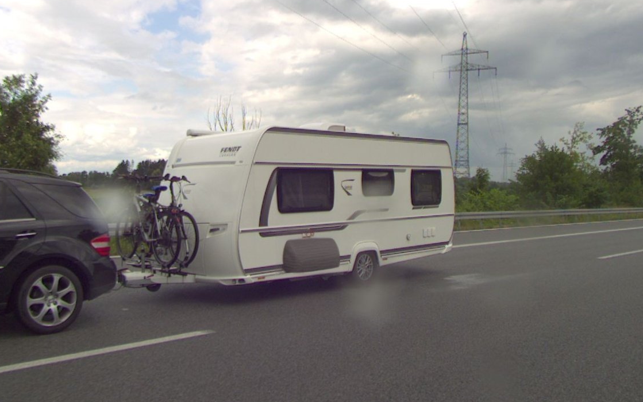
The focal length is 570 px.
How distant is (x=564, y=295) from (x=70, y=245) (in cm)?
687

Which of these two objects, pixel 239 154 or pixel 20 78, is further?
pixel 20 78

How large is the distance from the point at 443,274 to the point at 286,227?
395 centimetres

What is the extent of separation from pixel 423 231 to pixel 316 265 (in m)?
2.91

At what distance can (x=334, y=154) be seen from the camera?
355 inches

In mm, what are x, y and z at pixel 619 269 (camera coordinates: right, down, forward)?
(5851, 1291, 12136)

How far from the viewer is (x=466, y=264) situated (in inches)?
495

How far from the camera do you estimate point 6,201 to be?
5.64m

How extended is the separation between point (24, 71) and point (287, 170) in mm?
15979

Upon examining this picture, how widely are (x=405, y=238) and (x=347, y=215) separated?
64.7 inches

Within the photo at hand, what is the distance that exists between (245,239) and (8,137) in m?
15.2

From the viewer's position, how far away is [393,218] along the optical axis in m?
10.2

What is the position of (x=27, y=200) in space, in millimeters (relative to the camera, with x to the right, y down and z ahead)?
(-3255, -1, 5979)

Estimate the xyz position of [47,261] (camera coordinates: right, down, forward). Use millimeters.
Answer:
(-2946, 626, 5850)

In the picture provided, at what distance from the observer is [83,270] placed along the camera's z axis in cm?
616

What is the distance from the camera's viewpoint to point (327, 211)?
351 inches

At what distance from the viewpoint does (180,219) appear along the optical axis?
8.00 metres

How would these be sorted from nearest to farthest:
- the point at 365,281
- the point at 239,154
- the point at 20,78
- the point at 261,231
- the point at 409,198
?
1. the point at 261,231
2. the point at 239,154
3. the point at 365,281
4. the point at 409,198
5. the point at 20,78

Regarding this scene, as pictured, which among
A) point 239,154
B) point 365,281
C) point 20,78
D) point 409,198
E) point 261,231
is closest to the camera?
point 261,231

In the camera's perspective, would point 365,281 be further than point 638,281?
No

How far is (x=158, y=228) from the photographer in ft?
27.6

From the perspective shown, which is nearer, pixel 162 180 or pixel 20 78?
pixel 162 180

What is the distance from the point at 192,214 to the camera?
781 centimetres
